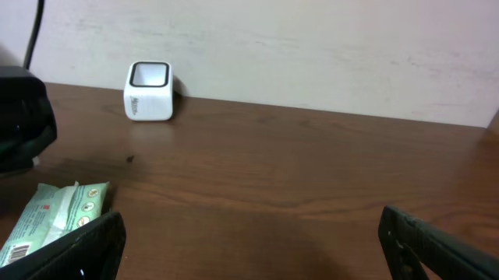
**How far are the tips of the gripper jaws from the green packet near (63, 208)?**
Roughly 261 millimetres.

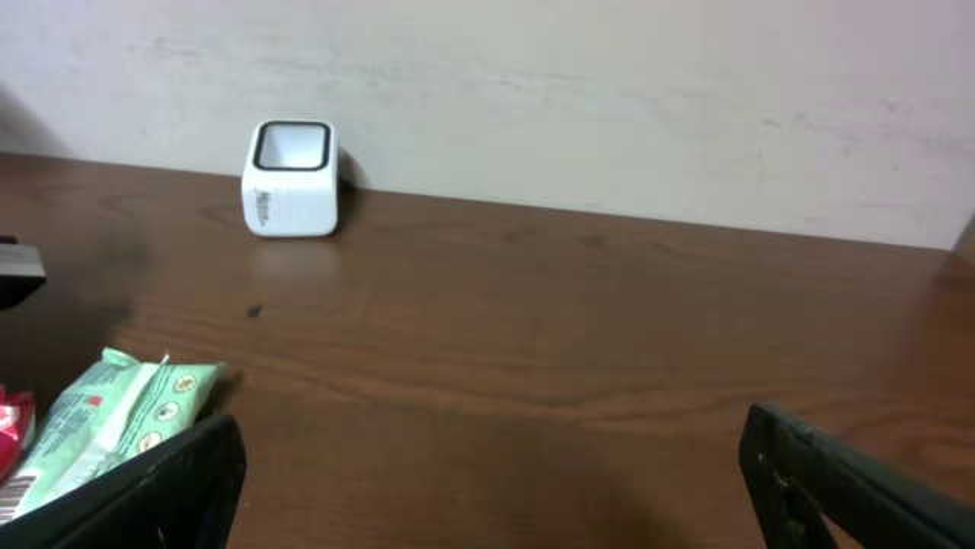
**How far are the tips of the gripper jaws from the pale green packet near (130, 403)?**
Roughly 261 millimetres.

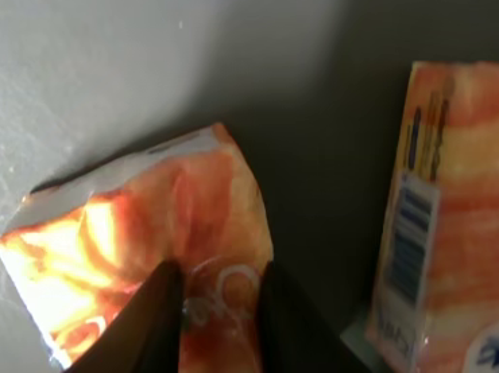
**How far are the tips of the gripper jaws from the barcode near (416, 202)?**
Roughly 50 millimetres.

